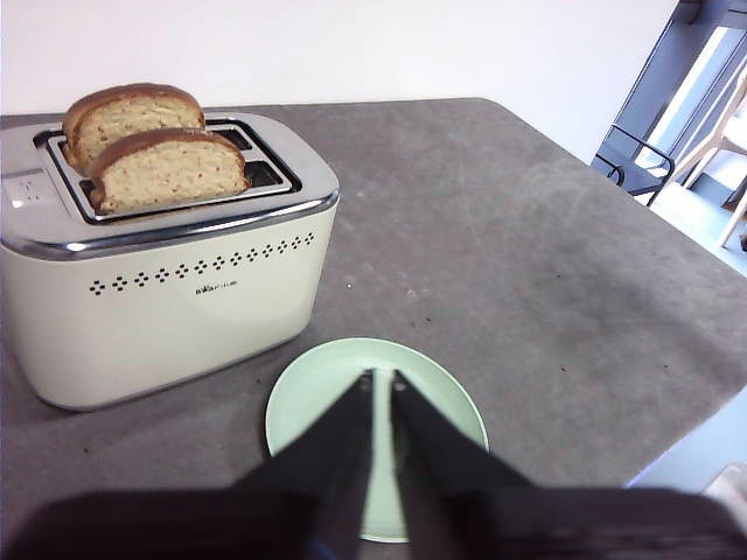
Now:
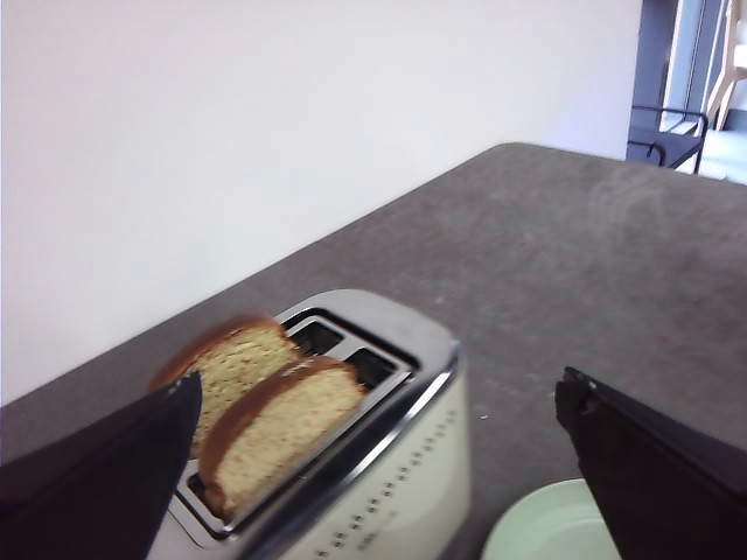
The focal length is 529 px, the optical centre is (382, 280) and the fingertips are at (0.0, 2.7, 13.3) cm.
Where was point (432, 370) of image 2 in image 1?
[308, 195]
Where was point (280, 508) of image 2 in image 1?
[144, 226]
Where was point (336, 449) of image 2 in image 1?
[205, 209]
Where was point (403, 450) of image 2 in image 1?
[258, 236]
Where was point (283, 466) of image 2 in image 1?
[158, 201]
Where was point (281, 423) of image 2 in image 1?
[169, 166]
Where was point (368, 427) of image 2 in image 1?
[237, 207]
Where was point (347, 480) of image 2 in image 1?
[204, 229]
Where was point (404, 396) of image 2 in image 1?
[276, 201]
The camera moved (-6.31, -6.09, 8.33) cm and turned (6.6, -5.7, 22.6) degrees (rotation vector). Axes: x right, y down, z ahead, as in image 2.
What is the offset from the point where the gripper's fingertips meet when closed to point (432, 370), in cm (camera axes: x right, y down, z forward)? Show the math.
Match in image 1: (308, 195)
Lens distortion: small
Corrected for the turn = (308, 195) rotated by (-6.6, 5.7, -22.6) degrees = (346, 280)
Shift in y = 280 − 370 = -90 px
Pixels from centre = 280 − 280 = 0 px
Depth = (focal length × move down − pixels from centre × move ahead) / shift = (529 × (-6.09) − 0 × 8.33) / (-90) = (-3221.61 − 0) / (-90) = -3221.61 / (-90) = 35.8 cm
Right of the camera = (x − centre x) × depth / focal length = (432 − 382) × 35.8 / 529 = 3.4 cm
Down from the camera = (y − centre y) × depth / focal length = (370 − 280) × 35.8 / 529 = 6.1 cm
From the fingertips = (right, down, depth) − fingertips = (3.4, 6.1, 35.8) − (0.0, 2.7, 13.3) = (3.4, 3.4, 22.5) cm
Would the fingertips close on that exact spot? no
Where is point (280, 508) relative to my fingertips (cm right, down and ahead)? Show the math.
Match in image 1: (144, 226)
Lens distortion: small
Corrected for the turn = (144, 226) rotated by (-6.6, 5.7, -22.6) degrees = (212, 369)
Shift in y = 369 − 508 = -139 px
Pixels from centre = 369 − 280 = 89 px
Depth = (focal length × move down − pixels from centre × move ahead) / shift = (529 × (-6.09) − 89 × 8.33) / (-139) = (-3221.61 − 741.37) / (-139) = -3962.98 / (-139) = 28.5 cm
Right of the camera = (x − centre x) × depth / focal length = (280 − 382) × 28.5 / 529 = -5.5 cm
Down from the camera = (y − centre y) × depth / focal length = (508 − 280) × 28.5 / 529 = 12.3 cm
From the fingertips = (right, down, depth) − fingertips = (-5.5, 12.3, 28.5) − (0.0, 2.7, 13.3) = (-5.5, 9.6, 15.2) cm
Would the fingertips close on that exact spot? no
